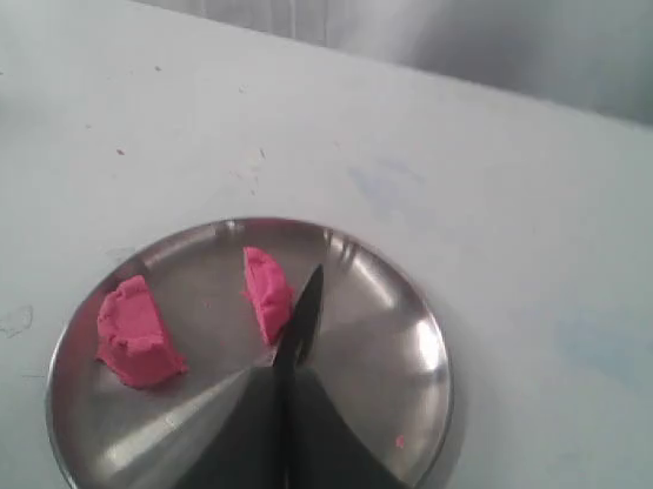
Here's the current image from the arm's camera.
Q: For someone behind the camera facing the same way, is the pink dough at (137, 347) on their left-hand side?
A: yes
Q: If you pull the pink dough toward the centre of the photo, on which side of it are you, right or left?
A: right
